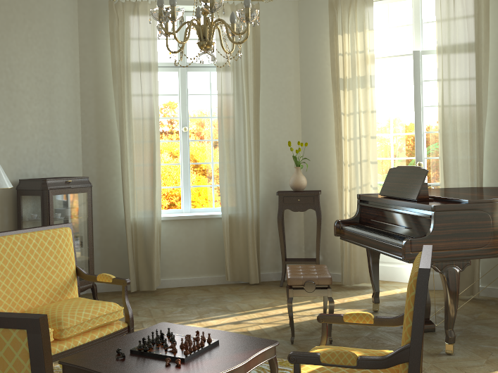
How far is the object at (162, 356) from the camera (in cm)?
351.9
